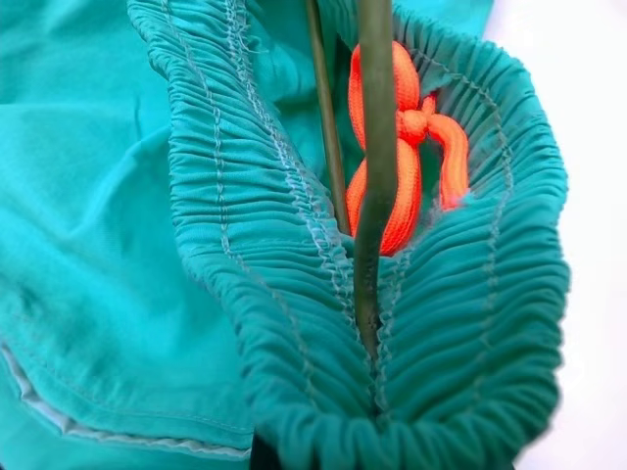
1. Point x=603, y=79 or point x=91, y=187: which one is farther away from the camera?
point x=603, y=79
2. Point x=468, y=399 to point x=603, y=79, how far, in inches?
9.3
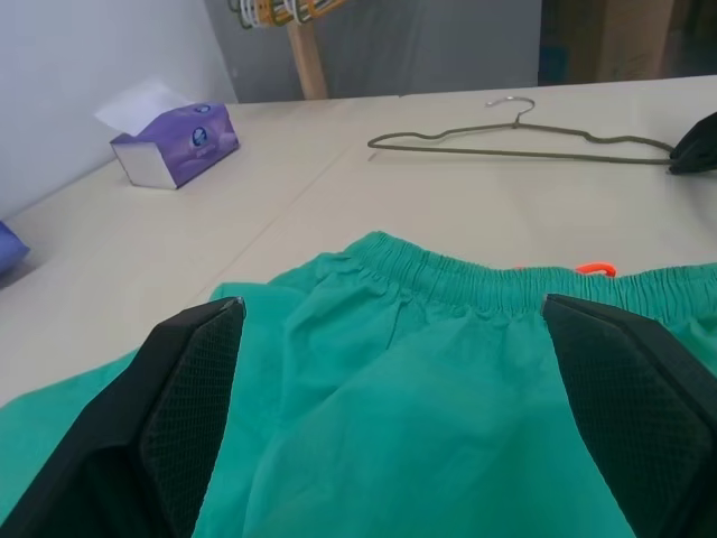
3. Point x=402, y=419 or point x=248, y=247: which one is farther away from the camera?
point x=248, y=247
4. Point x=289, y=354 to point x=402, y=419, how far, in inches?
3.2
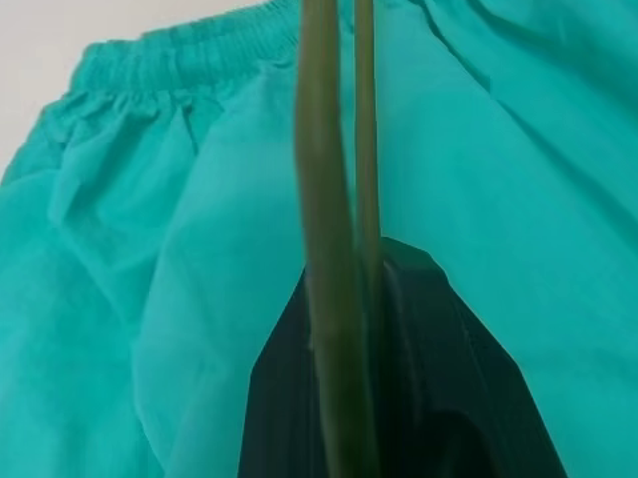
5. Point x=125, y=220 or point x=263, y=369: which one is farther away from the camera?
point x=125, y=220
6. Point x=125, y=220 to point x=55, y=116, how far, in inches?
3.1
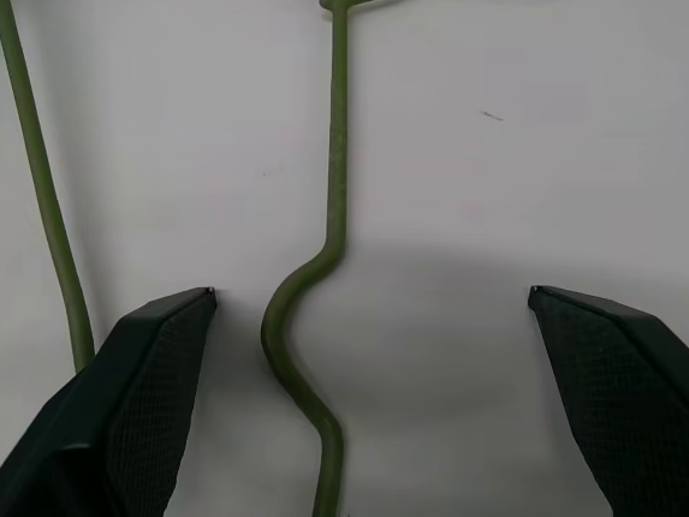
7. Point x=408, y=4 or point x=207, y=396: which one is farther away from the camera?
point x=408, y=4
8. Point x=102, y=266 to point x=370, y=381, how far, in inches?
2.4
